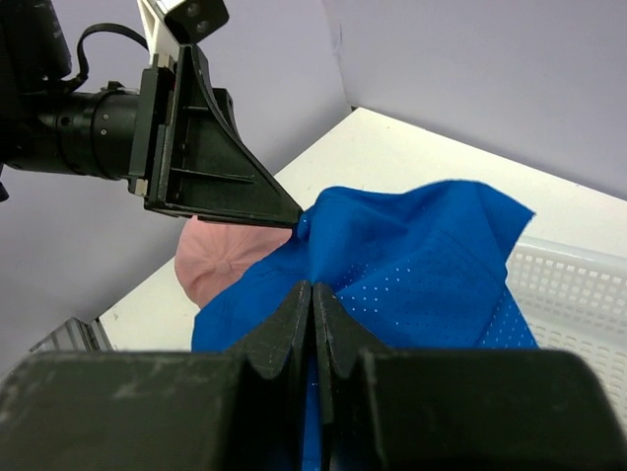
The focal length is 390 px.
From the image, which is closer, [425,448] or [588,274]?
[425,448]

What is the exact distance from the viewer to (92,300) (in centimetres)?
74.4

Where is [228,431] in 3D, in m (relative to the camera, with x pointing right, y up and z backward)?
(-0.007, -0.017, -0.034)

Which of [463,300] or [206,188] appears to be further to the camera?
[206,188]

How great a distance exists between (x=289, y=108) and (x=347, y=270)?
0.725 m

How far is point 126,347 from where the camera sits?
0.648 metres

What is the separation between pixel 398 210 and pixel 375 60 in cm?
66.7

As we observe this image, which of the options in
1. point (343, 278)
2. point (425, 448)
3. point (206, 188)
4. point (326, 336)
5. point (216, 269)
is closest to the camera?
point (425, 448)

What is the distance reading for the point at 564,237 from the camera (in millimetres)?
535

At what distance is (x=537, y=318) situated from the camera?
0.472m

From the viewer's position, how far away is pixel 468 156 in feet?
2.259

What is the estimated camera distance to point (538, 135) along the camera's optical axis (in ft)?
1.933

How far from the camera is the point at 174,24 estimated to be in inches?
9.78

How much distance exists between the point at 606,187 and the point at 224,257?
553 millimetres

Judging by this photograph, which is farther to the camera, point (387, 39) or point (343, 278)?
point (387, 39)

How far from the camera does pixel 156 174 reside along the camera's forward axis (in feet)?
0.721

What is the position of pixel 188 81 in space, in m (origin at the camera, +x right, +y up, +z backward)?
(-0.074, 0.091, -0.228)

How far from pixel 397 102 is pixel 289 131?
23.8 centimetres

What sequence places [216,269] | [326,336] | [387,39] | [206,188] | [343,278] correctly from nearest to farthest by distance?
[326,336] → [343,278] → [206,188] → [216,269] → [387,39]

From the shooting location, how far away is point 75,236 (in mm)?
666

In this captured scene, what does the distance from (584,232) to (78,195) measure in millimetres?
773

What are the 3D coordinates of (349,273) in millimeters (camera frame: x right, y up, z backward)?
(15, -15, -159)

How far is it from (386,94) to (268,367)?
2.661 feet
